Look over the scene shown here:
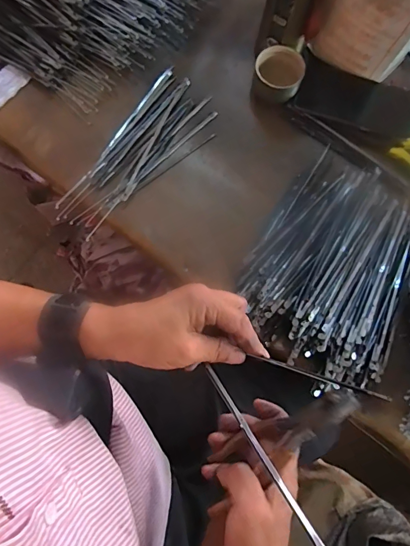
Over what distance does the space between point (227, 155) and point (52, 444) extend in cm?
38.4

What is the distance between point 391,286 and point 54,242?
943mm

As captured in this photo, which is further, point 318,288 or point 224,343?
point 318,288

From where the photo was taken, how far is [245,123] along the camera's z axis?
1.676ft

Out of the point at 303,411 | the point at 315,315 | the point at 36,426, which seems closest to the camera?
the point at 36,426

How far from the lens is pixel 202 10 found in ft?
1.75

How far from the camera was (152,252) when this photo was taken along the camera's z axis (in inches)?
18.90

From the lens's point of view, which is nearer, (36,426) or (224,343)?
(36,426)

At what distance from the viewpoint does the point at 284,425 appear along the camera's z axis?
1.093 feet

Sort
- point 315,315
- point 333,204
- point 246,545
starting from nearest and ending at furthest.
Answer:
1. point 246,545
2. point 315,315
3. point 333,204

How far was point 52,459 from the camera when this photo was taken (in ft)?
0.86

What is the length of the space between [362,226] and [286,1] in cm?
27.4

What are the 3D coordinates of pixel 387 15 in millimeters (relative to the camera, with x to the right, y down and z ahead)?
(205, -291, 420)

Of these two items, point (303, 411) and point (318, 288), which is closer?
point (303, 411)

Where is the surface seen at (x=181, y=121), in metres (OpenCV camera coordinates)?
(-0.032, -0.206, 0.506)

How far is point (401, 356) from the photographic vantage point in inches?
18.09

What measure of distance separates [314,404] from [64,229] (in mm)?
952

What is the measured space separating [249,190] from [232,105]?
12.5cm

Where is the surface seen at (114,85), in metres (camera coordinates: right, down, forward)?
(-0.124, -0.260, 0.508)

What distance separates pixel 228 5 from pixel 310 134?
0.779ft

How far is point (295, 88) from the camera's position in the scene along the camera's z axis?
48.8cm

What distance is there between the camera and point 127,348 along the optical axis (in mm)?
297

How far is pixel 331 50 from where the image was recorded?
0.50 meters
